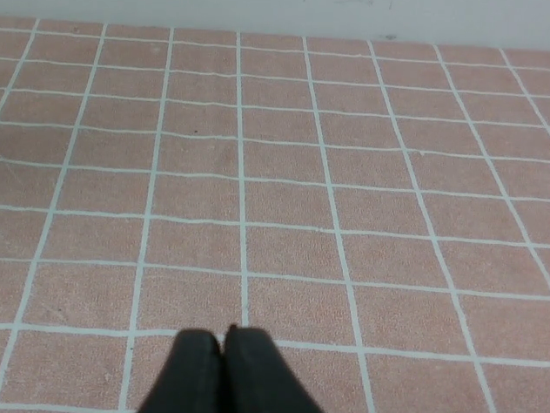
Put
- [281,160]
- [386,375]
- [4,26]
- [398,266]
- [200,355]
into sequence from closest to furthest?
1. [200,355]
2. [386,375]
3. [398,266]
4. [281,160]
5. [4,26]

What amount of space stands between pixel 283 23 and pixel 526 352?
0.319 m

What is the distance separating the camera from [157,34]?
571 millimetres

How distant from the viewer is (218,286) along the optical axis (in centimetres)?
37.2

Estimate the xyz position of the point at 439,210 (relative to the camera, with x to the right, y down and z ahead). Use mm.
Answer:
(89, 2, 442)

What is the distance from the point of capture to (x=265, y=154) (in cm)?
46.4

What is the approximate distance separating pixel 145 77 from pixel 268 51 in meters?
0.100

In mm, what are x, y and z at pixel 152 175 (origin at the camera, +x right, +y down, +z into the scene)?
(-68, -17, 433)

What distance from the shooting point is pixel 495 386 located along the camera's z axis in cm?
34.7

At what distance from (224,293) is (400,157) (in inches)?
6.47

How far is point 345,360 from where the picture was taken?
1.138 ft

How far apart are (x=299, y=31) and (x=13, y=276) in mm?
322

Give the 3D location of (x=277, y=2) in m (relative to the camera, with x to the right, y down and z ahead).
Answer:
(0.002, -0.150, 0.580)

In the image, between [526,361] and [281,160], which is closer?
[526,361]

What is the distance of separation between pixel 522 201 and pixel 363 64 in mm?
166

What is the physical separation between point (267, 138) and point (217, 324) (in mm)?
158

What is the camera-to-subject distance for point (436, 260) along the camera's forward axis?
1.337 feet

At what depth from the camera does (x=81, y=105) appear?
48.1cm

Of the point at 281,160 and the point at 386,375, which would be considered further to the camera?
the point at 281,160

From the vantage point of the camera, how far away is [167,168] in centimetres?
44.0

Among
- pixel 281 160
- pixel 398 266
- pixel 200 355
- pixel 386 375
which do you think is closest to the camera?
pixel 200 355

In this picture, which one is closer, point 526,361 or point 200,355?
point 200,355

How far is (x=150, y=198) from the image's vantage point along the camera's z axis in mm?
417
